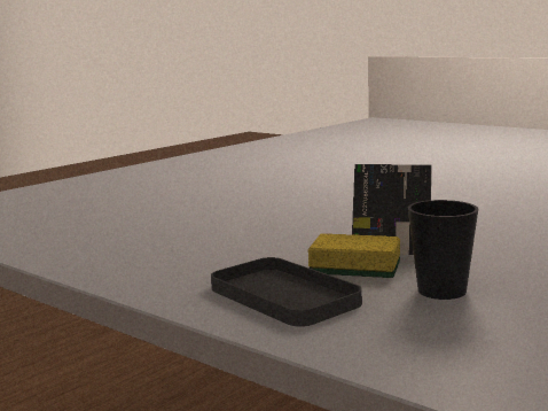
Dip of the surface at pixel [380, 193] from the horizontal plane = 65 degrees
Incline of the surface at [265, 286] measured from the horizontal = 0 degrees
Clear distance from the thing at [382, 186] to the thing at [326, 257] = 0.020m
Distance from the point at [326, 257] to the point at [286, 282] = 0.052m
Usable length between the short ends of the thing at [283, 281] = 0.141m
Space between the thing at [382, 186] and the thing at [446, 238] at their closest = 0.089m
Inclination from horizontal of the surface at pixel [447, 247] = 83 degrees
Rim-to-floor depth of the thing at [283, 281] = 0.013m
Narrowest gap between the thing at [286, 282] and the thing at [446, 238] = 0.058m
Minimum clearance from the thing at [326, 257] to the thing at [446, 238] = 0.032m
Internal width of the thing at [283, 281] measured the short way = 0.082m
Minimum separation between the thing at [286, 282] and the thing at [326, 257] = 0.017m
